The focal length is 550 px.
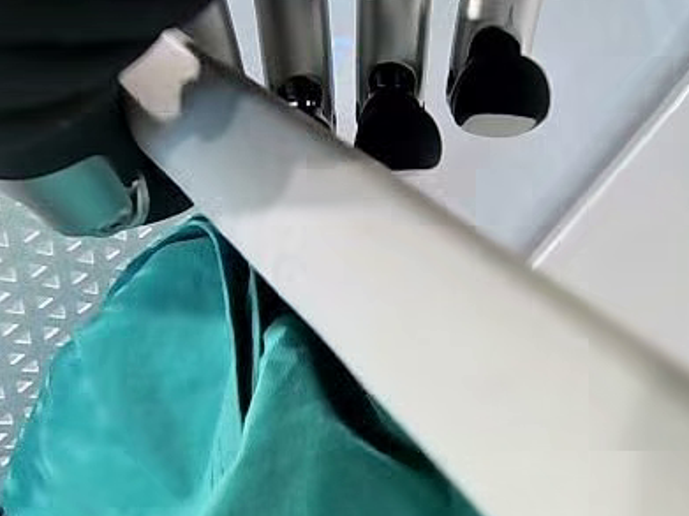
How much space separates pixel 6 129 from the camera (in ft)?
0.264

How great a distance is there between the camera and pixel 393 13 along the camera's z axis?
0.109 m

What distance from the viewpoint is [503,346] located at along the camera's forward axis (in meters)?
0.064

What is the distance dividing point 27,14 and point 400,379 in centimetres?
6.2

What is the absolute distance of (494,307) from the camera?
6.5 cm

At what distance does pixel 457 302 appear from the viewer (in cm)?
6.8

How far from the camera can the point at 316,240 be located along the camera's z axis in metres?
0.080

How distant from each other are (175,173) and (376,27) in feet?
0.169

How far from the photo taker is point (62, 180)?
100mm

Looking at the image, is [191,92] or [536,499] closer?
[536,499]

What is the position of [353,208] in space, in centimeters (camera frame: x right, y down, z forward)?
(0.1, -0.7, 7.7)

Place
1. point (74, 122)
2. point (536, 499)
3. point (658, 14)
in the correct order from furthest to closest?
point (658, 14), point (74, 122), point (536, 499)

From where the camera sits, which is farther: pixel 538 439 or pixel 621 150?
pixel 621 150

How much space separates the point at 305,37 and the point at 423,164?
40 mm

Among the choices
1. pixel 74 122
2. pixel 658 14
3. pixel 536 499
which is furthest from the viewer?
pixel 658 14

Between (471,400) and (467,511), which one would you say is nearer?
(471,400)

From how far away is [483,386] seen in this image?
0.065 metres

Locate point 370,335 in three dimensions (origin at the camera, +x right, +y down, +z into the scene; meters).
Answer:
(0.003, 0.010, 0.075)

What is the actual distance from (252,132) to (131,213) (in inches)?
1.57

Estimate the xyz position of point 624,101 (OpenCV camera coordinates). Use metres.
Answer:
(0.223, -0.126, 0.444)

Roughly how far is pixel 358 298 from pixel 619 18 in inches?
17.59

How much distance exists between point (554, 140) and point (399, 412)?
0.440 meters

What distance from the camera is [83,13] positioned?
0.066 meters
